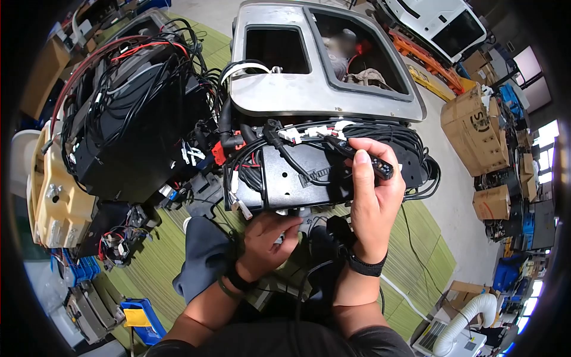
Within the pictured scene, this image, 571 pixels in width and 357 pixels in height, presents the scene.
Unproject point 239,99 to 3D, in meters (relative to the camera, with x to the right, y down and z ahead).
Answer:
(-0.068, -0.104, 0.225)

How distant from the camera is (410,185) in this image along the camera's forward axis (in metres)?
0.263

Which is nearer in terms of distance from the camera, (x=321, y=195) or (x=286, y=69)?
(x=321, y=195)

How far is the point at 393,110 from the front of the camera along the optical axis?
11.13 inches

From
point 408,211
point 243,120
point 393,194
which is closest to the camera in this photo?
point 393,194

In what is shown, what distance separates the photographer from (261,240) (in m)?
0.228

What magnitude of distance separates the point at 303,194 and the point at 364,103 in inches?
7.32

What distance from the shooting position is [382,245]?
183 millimetres

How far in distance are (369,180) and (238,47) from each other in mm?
292

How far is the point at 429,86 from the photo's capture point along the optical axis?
125.3cm

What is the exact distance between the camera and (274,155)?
0.727ft

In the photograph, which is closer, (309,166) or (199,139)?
(309,166)

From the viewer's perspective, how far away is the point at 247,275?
25.5 centimetres

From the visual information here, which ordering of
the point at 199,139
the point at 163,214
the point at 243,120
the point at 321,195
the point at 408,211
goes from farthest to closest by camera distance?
the point at 408,211 → the point at 163,214 → the point at 199,139 → the point at 243,120 → the point at 321,195

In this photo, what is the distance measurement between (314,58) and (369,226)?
0.913 ft

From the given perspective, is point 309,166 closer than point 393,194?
No

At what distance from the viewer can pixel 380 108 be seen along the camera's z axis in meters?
0.276

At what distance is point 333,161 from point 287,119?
98 millimetres

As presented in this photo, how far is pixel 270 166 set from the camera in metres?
0.219

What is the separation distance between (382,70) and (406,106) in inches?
6.20

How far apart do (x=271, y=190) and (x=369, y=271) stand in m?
0.166

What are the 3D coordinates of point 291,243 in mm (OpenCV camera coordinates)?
(2, 94, 245)

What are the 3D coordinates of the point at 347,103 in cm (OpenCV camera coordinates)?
(9.1, -11.7, 26.3)
